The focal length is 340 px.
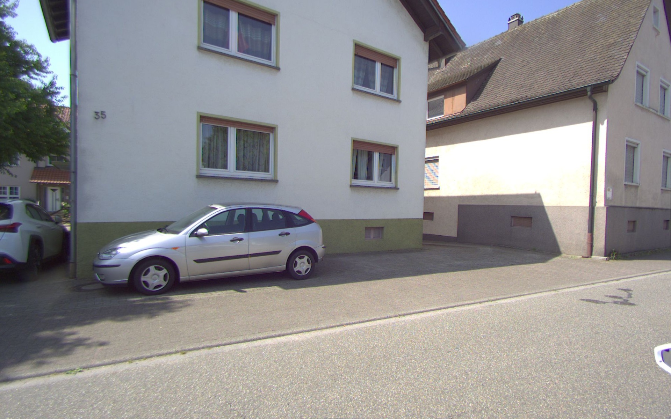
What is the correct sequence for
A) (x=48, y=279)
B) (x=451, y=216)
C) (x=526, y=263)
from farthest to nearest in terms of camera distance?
(x=451, y=216) → (x=526, y=263) → (x=48, y=279)

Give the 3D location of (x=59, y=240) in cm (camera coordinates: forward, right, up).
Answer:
(838, -679, -66)

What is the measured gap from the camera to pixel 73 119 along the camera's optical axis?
6457 mm

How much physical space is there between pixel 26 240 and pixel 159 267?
2.93 metres

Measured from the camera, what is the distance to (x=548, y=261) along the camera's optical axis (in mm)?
9705

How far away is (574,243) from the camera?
11590 millimetres

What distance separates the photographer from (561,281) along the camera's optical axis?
24.5 feet

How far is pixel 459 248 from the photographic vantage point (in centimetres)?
1175

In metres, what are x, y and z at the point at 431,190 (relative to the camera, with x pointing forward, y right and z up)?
(16.65, 4.52, 0.98)

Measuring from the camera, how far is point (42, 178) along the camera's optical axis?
2839cm

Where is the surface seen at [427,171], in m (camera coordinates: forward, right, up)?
(17.03, 4.42, 1.92)

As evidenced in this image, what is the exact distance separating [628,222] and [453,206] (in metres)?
6.17

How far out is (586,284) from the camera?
7326 mm

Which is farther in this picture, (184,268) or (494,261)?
(494,261)

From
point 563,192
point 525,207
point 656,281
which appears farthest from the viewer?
point 525,207

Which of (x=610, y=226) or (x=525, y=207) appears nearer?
(x=610, y=226)

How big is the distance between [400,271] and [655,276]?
20.7ft

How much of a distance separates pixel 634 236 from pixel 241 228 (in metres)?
14.2

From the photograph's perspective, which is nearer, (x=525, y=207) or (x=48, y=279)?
(x=48, y=279)

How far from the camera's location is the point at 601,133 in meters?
11.0

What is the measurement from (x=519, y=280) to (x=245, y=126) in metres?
7.12

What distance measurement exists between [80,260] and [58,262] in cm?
279

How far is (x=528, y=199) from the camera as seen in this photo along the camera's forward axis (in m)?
12.9
